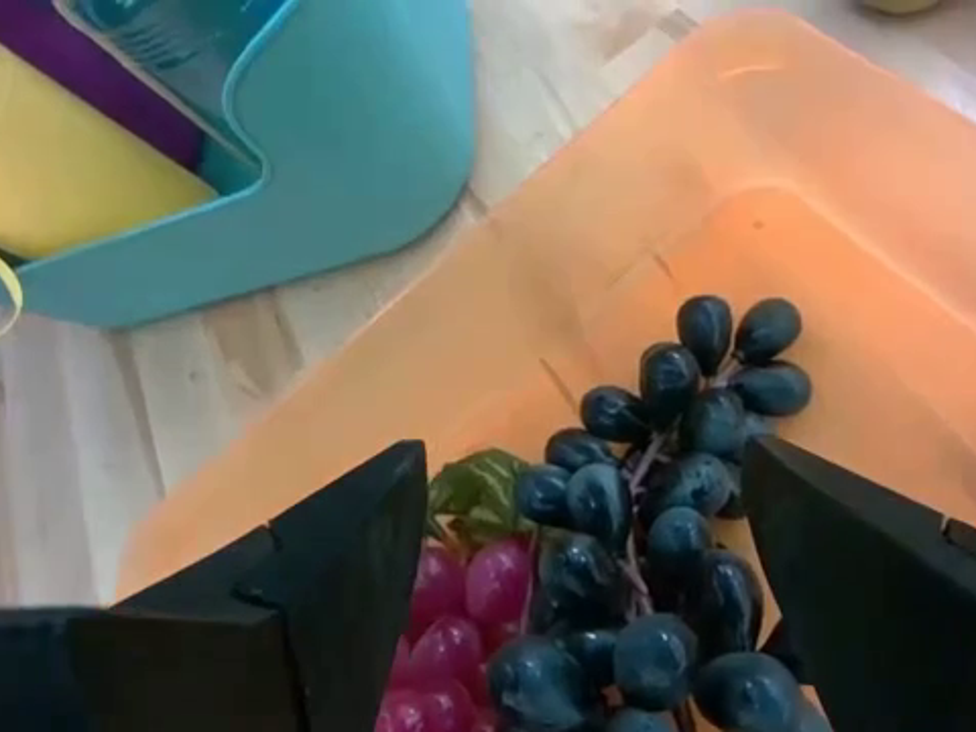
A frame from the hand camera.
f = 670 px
Question: How much should the claw move across and up or down to aim at the orange container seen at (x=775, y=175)?
(A) right by 0.075 m, down by 0.035 m (B) left by 0.075 m, up by 0.035 m (C) left by 0.075 m, down by 0.035 m (D) right by 0.075 m, up by 0.035 m
Answer: (D)

Question: Given the gripper's current pointing direction, how far ahead of the fingertips is the orange container?
(A) 0.149 m (B) 0.069 m
Answer: (A)

